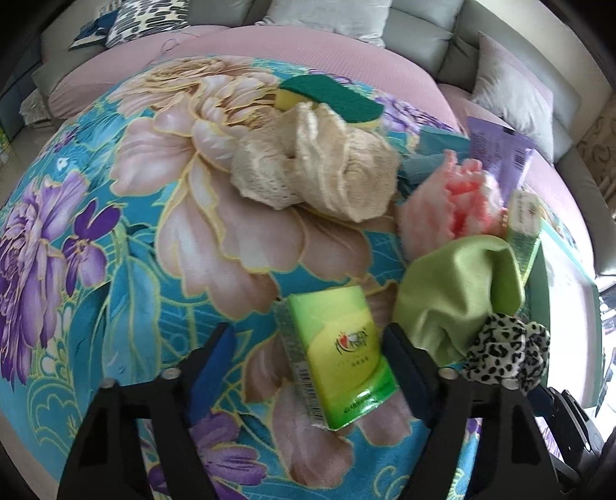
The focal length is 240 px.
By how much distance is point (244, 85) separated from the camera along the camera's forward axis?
0.684 ft

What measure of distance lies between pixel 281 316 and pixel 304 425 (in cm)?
5.9

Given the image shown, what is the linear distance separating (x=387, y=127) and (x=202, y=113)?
0.195 m

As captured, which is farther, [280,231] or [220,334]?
[280,231]

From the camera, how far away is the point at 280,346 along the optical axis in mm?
118

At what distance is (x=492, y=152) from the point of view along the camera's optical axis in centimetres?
11.8

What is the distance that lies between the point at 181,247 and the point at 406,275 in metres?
0.131

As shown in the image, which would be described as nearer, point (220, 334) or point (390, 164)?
point (220, 334)

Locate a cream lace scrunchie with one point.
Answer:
[315, 177]

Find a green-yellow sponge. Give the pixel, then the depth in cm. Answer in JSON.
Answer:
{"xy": [330, 100], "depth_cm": 17.3}

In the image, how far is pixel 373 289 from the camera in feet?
0.457

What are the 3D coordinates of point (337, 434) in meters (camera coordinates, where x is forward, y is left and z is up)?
(0.101, -0.016, -0.090)

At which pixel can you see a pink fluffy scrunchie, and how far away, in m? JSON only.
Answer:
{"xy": [450, 204], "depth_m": 0.108}

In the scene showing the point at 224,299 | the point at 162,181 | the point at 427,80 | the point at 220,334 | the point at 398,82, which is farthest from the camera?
the point at 427,80

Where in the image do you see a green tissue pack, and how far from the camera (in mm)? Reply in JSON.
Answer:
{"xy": [336, 356], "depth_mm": 99}

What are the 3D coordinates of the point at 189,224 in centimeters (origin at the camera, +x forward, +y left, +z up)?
(13.7, 7.6, 2.6)

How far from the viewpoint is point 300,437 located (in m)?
0.097

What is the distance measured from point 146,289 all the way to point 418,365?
143mm

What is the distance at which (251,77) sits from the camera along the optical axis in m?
0.220

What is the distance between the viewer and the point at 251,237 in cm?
14.2

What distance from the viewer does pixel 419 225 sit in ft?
0.430
